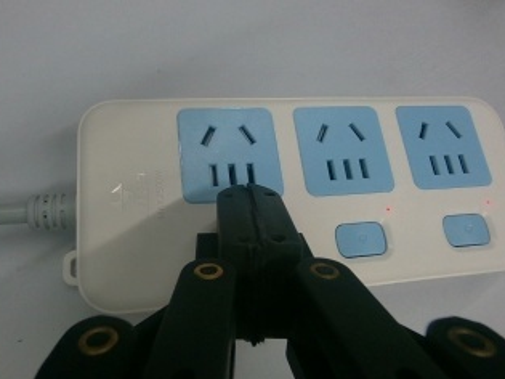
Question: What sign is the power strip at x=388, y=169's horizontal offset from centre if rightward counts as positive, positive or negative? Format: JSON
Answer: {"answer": "positive"}

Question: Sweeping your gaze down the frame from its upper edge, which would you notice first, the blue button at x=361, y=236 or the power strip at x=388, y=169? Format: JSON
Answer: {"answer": "the power strip"}

